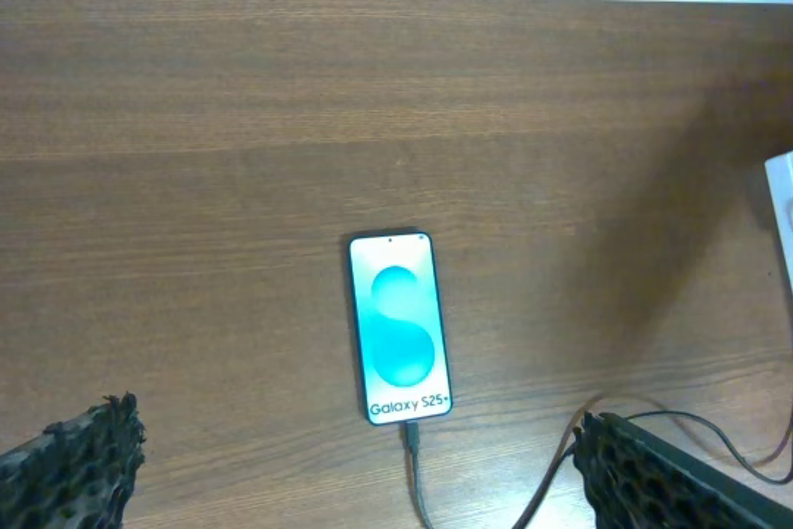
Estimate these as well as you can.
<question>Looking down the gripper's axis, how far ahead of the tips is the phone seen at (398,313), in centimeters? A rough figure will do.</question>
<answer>Around 28 centimeters forward.</answer>
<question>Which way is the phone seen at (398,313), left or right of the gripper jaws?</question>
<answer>Pretty sure it's right.</answer>
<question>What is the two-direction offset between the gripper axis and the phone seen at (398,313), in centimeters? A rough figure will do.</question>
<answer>You'd move 3 centimeters right and 14 centimeters down.</answer>
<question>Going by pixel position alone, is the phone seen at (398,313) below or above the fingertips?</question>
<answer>The phone seen at (398,313) appears above the fingertips in the image.</answer>
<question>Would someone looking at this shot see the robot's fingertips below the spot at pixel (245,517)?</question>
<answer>No.</answer>
